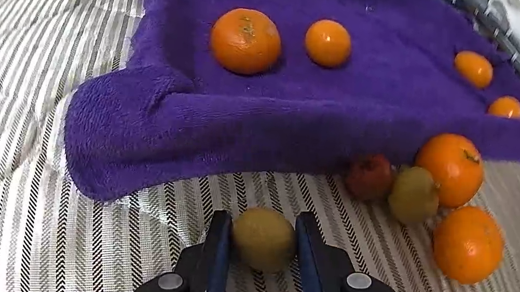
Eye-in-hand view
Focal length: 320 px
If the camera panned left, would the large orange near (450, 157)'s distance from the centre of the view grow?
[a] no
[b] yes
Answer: b
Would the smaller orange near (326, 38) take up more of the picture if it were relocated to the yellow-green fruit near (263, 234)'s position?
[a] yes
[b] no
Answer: a
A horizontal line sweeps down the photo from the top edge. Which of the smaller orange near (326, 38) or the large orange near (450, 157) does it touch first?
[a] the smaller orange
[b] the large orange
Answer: a
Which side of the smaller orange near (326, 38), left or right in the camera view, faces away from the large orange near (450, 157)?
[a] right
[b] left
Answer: b
